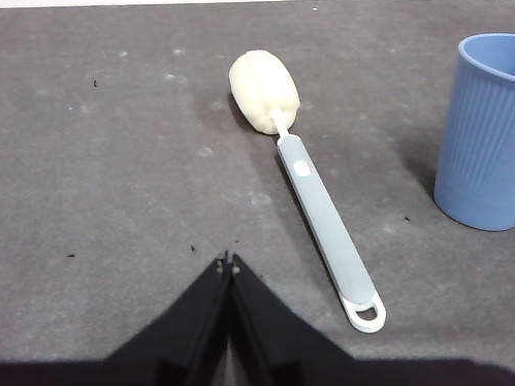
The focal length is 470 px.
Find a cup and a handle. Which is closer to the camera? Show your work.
Cup: at (493, 164), depth ≈ 27.5 cm
Handle: at (358, 294), depth ≈ 24.8 cm
Compare the depths: 24.8 < 27.5
Closer to the camera: handle
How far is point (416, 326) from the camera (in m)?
0.244
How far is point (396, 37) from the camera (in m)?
0.601
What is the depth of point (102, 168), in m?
0.354
